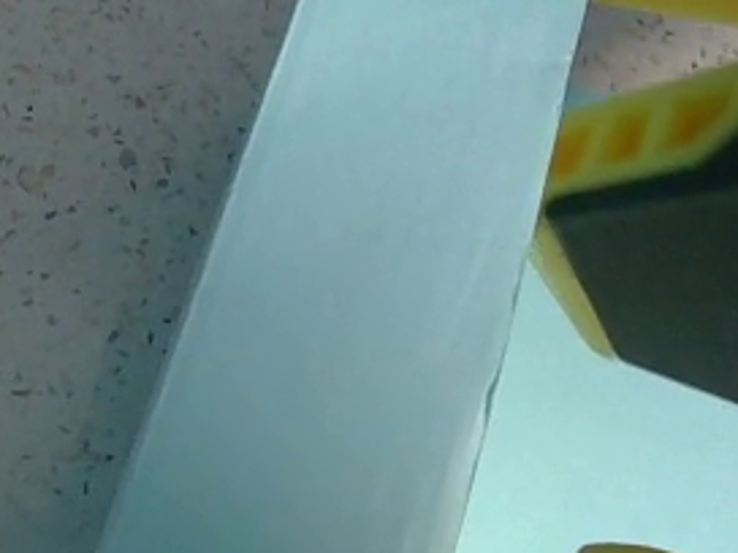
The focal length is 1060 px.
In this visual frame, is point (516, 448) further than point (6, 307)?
Yes

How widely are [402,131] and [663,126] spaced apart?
0.129 feet

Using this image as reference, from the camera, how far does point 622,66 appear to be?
0.291 metres

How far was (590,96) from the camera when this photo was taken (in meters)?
0.285

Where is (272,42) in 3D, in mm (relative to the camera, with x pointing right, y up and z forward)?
(-24, 58, 259)

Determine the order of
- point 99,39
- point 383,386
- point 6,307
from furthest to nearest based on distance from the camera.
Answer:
point 99,39 → point 6,307 → point 383,386

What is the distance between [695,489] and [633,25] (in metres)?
0.121

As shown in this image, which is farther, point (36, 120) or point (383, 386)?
point (36, 120)

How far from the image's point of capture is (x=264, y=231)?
0.136m

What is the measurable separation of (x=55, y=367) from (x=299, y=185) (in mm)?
105

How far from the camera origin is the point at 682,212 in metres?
0.147

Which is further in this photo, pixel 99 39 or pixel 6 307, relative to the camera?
pixel 99 39

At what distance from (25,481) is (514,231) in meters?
0.125

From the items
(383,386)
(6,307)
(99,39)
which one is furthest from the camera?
(99,39)

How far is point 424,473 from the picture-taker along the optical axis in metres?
0.129

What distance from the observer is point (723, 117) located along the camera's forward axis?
0.150 m

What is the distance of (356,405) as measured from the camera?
0.130 metres

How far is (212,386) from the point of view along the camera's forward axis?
128 mm

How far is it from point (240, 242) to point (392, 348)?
0.076 ft

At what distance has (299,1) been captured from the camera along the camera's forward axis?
0.487 ft

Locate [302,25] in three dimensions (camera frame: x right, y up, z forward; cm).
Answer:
(-0.9, 3.5, 14.7)

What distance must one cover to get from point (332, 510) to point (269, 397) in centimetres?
1.5

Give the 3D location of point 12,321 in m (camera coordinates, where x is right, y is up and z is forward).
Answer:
(-0.077, -0.010, 0.220)
